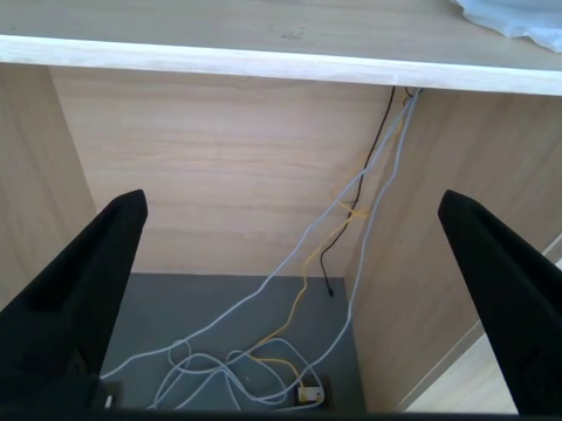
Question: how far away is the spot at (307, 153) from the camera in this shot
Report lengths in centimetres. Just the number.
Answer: 87.7

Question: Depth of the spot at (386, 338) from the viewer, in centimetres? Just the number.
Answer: 87.1

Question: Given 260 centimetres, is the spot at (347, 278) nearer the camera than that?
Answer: Yes.

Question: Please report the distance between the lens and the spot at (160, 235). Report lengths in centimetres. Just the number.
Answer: 104.5

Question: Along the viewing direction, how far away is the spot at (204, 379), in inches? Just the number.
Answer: 38.6

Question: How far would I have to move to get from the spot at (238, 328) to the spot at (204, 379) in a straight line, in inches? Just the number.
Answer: 6.2

